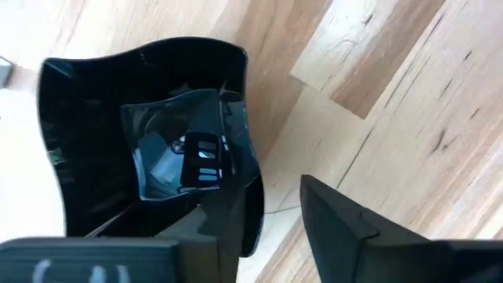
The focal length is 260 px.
What horizontal-and-vertical displacement aligns the gripper with the square wavy-rimmed plate at pixel 141,134 in meters?
Answer:
left: 0.059 meters; up: 0.021 meters
How far ahead of your fingertips is the square wavy-rimmed plate at pixel 141,134, counting only the way the gripper faces in meters?
Answer:
0.009 meters
